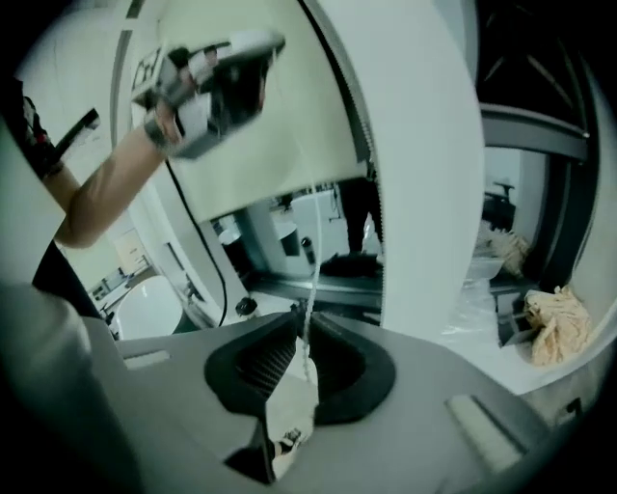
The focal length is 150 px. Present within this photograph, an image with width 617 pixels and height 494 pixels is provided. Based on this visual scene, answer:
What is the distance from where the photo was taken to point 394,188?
0.11 meters

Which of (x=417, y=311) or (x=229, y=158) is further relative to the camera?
(x=229, y=158)

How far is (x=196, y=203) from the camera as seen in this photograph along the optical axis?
50.3 cm

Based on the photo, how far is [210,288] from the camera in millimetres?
617

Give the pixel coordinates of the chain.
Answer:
(317,274)

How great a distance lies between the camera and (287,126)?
0.24 metres

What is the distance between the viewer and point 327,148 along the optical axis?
0.796ft

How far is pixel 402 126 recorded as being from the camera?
0.266 ft

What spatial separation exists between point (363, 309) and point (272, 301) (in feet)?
1.57

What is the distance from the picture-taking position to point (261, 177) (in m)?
0.32

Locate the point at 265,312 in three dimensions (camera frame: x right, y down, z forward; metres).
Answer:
(-0.222, 0.362, 0.694)

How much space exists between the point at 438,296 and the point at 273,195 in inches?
14.09

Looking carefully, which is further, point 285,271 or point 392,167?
point 285,271

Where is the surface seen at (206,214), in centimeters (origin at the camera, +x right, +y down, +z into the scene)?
(-40.1, -10.9, 50.1)

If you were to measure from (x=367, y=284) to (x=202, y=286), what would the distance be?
0.78 m

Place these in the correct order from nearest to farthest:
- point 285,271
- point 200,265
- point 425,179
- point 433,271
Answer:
point 425,179, point 433,271, point 200,265, point 285,271

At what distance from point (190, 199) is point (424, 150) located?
746 mm

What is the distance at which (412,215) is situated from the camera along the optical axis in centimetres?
11.0
